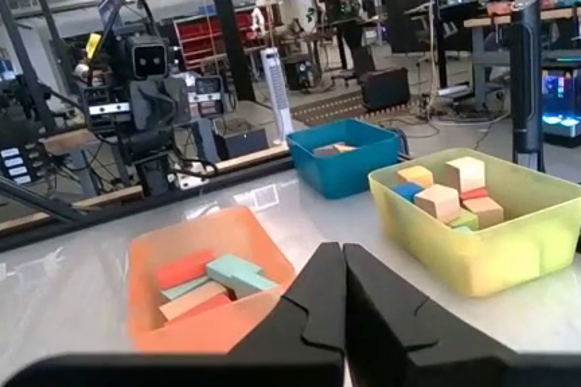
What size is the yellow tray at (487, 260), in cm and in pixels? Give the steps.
Real size ≈ 19.3 cm
Opposite edges: (371, 190), (573, 256)
Size in pixels = √((573 - 371)² + (256 - 190)²) = 213 px
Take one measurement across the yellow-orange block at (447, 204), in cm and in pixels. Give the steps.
Real size ≈ 4.0 cm
Opposite edges: (423, 190), (460, 213)
Size in pixels = √((460 - 423)² + (213 - 190)²) = 44 px
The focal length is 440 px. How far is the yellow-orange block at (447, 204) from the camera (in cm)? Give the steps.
Depth = focal length × real size / size in pixels = 440 × 4.0 / 44 = 40.0 cm
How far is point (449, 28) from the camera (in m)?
4.039
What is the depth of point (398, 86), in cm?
418.3
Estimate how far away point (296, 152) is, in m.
0.713
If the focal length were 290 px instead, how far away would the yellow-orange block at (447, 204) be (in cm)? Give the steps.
Depth = focal length × real size / size in pixels = 290 × 4.0 / 44 = 26.4 cm
